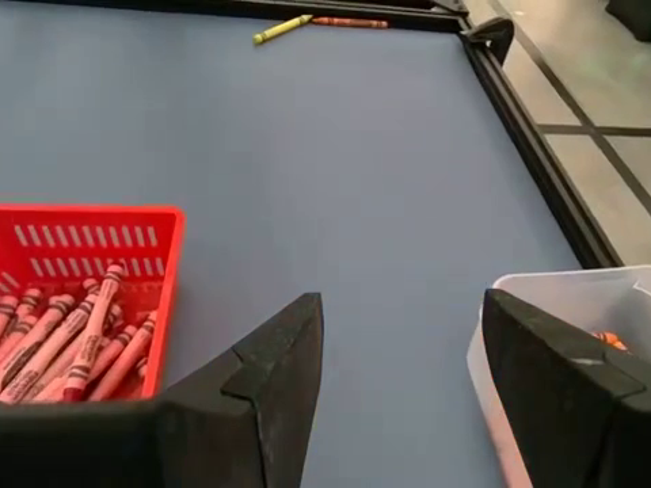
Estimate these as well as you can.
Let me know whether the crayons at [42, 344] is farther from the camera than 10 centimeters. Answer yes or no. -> Yes
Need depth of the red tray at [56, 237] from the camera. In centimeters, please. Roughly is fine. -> It's about 27 centimeters away.
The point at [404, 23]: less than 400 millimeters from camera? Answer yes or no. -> No
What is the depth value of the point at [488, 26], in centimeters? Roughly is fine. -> Maybe 51 centimeters.
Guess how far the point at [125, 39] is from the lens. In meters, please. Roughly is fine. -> About 0.48 meters from the camera.
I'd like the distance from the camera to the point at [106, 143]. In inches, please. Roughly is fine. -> 15 inches, roughly.
